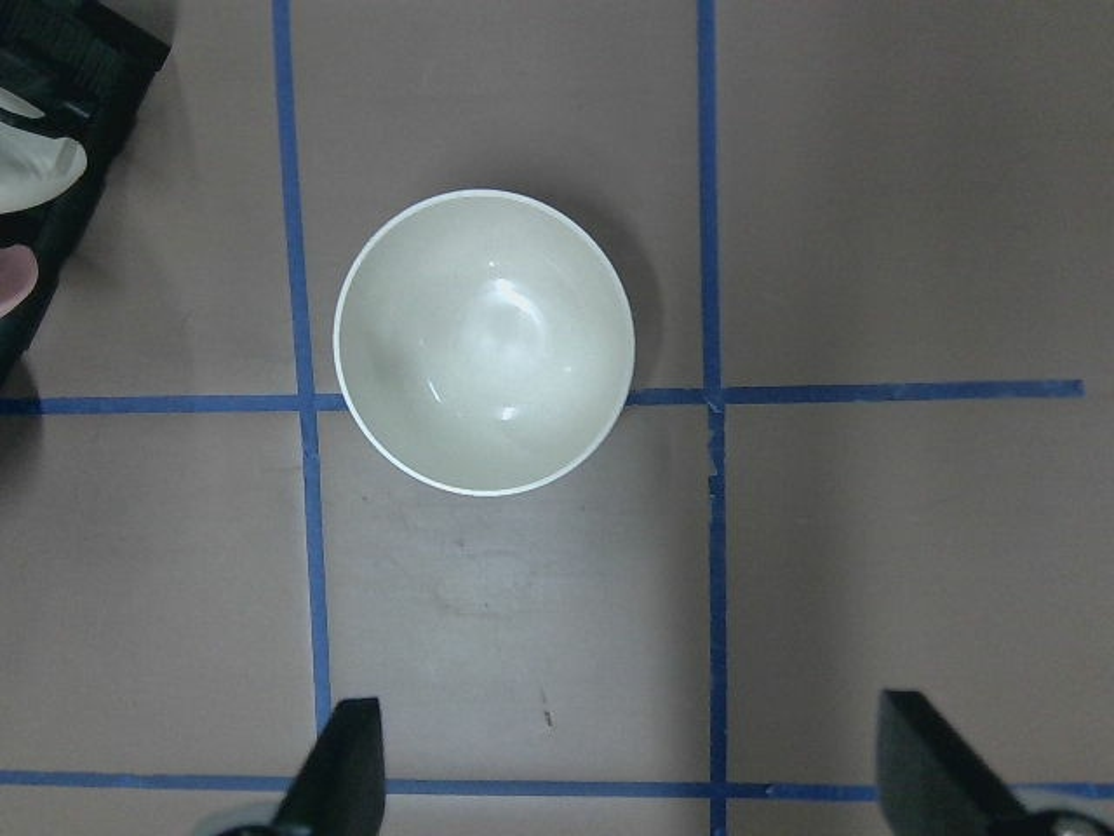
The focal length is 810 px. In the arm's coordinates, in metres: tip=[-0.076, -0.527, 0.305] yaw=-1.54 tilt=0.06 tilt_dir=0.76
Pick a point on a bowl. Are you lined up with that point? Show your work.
Bowl: pixel (484, 330)
Where the gripper would land: (610, 483)
Error right in the image ≈ -0.071 m
Error up in the image ≈ 0.091 m
Image right, in the arm's axes = (cos(yaw), sin(yaw)) = (cos(-1.54), sin(-1.54)) = (0.031, -1.000)
Image up, in the arm's axes = (-sin(yaw), cos(yaw)) = (1.000, 0.031)
Move = error right × image right + error up × image up = -0.071 × (0.031, -1.000) + 0.091 × (1.000, 0.031) = (0.089, 0.074) m
New position = tip + move = (-0.076, -0.527) + (0.089, 0.074) = (0.013, -0.453) m
Length of the move = √(0.089² + 0.074²) = 0.116 m
Lined up (within 0.02 m)? 0.116 ≥ 0.02, so no
